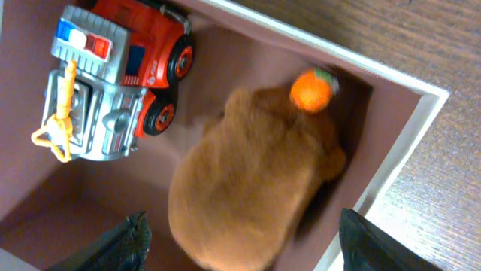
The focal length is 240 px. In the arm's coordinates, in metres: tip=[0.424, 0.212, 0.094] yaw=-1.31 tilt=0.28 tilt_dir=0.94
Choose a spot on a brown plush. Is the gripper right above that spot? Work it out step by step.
Brown plush: pixel (252, 172)
Where the gripper would land: (248, 193)
Error right in the image: about 0.002 m
Error up in the image: about 0.011 m
Image right, in the arm's axes = (cos(yaw), sin(yaw)) = (cos(-1.31), sin(-1.31)) = (0.258, -0.966)
Image up, in the arm's axes = (-sin(yaw), cos(yaw)) = (0.966, 0.258)
Move = error right * image right + error up * image up = 0.002 * (0.258, -0.966) + 0.011 * (0.966, 0.258) = (0.011, 0.001) m
Target = tip + move = (0.424, 0.212) + (0.011, 0.001) = (0.435, 0.213) m
Length of the move = sqrt(0.011^2 + 0.001^2) = 0.011 m
Lined up (within 0.02 m)? 0.011 < 0.02, so yes
